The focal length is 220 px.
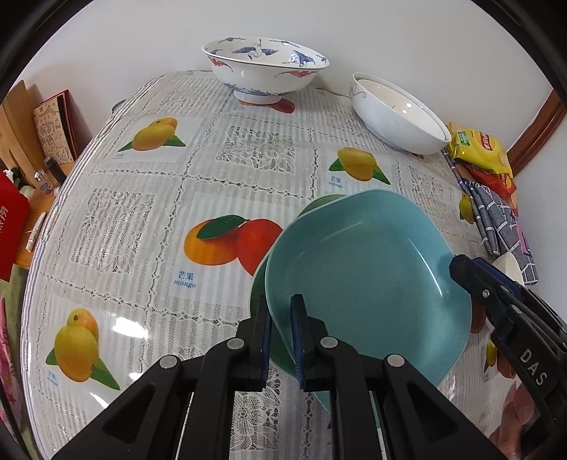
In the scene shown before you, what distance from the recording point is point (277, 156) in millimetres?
218

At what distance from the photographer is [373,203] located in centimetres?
14.9

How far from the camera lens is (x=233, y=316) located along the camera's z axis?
14.6 cm

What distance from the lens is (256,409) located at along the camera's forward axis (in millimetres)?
120

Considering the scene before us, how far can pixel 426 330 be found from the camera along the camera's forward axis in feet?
0.428

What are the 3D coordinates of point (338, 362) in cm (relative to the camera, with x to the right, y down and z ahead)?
(2.0, 4.0, 6.6)

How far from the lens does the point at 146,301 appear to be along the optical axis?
0.136m

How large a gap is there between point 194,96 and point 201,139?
0.389 ft

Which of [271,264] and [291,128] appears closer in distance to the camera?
[271,264]

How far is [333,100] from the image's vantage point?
1.051ft

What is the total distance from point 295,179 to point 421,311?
165mm

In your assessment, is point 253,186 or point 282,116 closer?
point 253,186

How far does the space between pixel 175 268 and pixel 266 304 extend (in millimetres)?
86

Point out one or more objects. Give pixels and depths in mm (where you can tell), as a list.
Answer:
- dark green plate (260, 283)
- fruit-print tablecloth (149, 226): 160 mm
- teal square plate (368, 279): 143 mm

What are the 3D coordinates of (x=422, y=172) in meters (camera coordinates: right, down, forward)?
(0.223, -0.115, 0.273)

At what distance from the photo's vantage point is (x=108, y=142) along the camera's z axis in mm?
189

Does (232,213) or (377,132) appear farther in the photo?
(377,132)

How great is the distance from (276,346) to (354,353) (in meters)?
0.059
